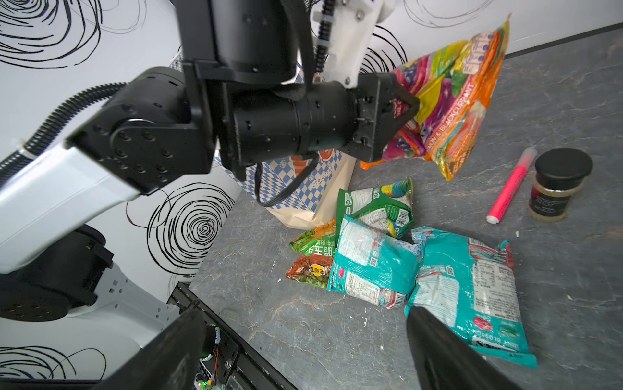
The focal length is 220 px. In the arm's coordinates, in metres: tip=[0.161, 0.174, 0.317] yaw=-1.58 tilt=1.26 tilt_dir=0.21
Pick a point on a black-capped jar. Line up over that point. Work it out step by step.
Black-capped jar: at (563, 165)
Where the gripper would land: (435, 370)
Offset right in the image ≈ 0.204 m
Offset up in the image ≈ 0.150 m
Image right, in the arm's axes = (cos(yaw), sin(yaw)) = (cos(-1.58), sin(-1.58)) = (-0.009, -1.000)
Image up, in the arm's axes = (-sin(yaw), cos(yaw)) = (1.000, -0.009)
Move = offset right × image right + offset up × image up = 0.204 × (-0.009, -1.000) + 0.150 × (1.000, -0.009) = (0.148, -0.205) m
New position = tip + move = (0.161, 0.174) + (0.148, -0.205) = (0.309, -0.031) m
Length of the move = √(0.148² + (-0.205)²) = 0.253 m
Lined up before moving (within 0.02 m)? 0.253 ≥ 0.02, so no
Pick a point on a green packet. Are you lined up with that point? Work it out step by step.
Green packet: at (379, 206)
Where the gripper would land: (435, 370)
Offset right in the image ≈ -0.001 m
Offset up in the image ≈ 0.219 m
Image right, in the arm's axes = (cos(yaw), sin(yaw)) = (cos(-1.58), sin(-1.58)) = (-0.009, -1.000)
Image up, in the arm's axes = (-sin(yaw), cos(yaw)) = (1.000, -0.009)
Move = offset right × image right + offset up × image up = -0.001 × (-0.009, -1.000) + 0.219 × (1.000, -0.009) = (0.219, -0.001) m
New position = tip + move = (0.161, 0.174) + (0.219, -0.001) = (0.380, 0.173) m
Length of the move = √(0.219² + (-0.001)²) = 0.219 m
Lined up (within 0.02 m)? 0.219 ≥ 0.02, so no
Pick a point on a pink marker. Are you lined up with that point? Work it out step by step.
Pink marker: at (498, 209)
Where the gripper would land: (435, 370)
Offset right in the image ≈ 0.156 m
Offset up in the image ≈ 0.173 m
Image right, in the arm's axes = (cos(yaw), sin(yaw)) = (cos(-1.58), sin(-1.58)) = (-0.009, -1.000)
Image up, in the arm's axes = (-sin(yaw), cos(yaw)) = (1.000, -0.009)
Move = offset right × image right + offset up × image up = 0.156 × (-0.009, -1.000) + 0.173 × (1.000, -0.009) = (0.172, -0.158) m
New position = tip + move = (0.161, 0.174) + (0.172, -0.158) = (0.333, 0.016) m
Length of the move = √(0.172² + (-0.158)²) = 0.234 m
Lined up (within 0.02 m)? 0.234 ≥ 0.02, so no
